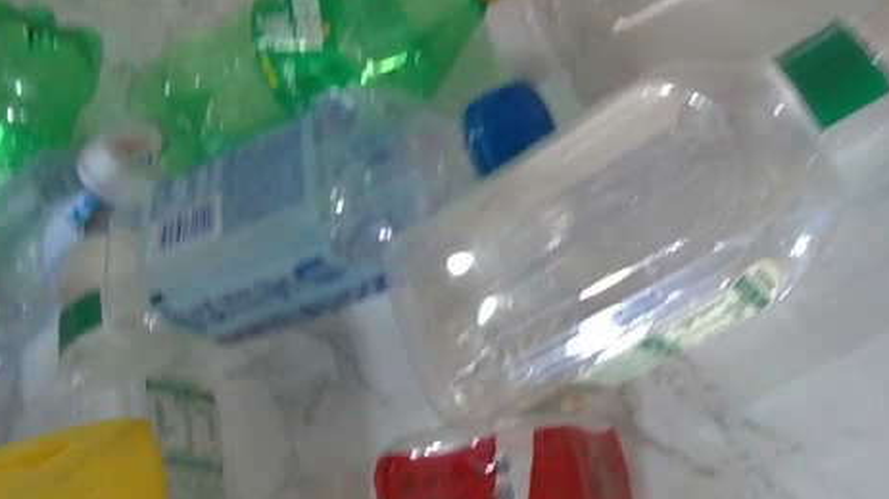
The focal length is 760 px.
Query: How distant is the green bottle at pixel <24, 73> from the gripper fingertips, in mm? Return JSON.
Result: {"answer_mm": 350}
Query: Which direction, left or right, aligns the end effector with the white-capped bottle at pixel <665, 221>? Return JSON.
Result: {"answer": "right"}
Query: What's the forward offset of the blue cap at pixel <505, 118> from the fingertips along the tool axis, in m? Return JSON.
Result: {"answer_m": 0.136}
